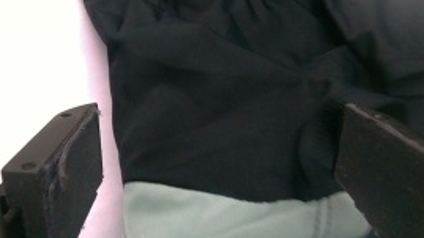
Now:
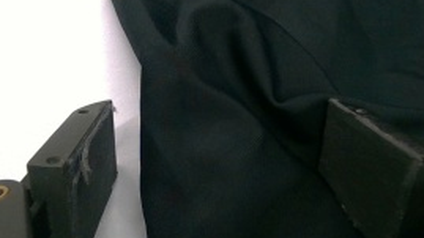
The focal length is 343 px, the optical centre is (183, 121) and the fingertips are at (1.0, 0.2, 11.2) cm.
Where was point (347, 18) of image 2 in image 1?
[238, 30]
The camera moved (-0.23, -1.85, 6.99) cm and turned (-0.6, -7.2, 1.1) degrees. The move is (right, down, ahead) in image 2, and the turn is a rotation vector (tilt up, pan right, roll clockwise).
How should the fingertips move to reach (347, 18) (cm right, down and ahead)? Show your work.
Same point in image 1: (238, 30)
Lens distortion: small
Corrected for the turn = (238, 30) rotated by (0.6, 7.2, -1.1) degrees = (282, 22)
Parallax in x = 282 - 347 = -65 px
Pixels from centre = 282 - 183 = 99 px
Depth = (focal length * move right - pixels from centre * move ahead) / parallax = (343 * (-0.23) - 99 * 6.99) / (-65) = (-78.89 - 692.01) / (-65) = -770.9 / (-65) = 11.9 cm
Right of the camera = (x - centre x) * depth / focal length = (347 - 183) * 11.9 / 343 = 5.7 cm
Down from the camera = (y - centre y) * depth / focal length = (18 - 121) * 11.9 / 343 = -3.6 cm
Offset = (right, down, depth) - fingertips = (5.7, -3.6, 11.9) - (1.0, 0.2, 11.2) = (4.7, -3.8, 0.7) cm
Is that point where the fingertips would close? no
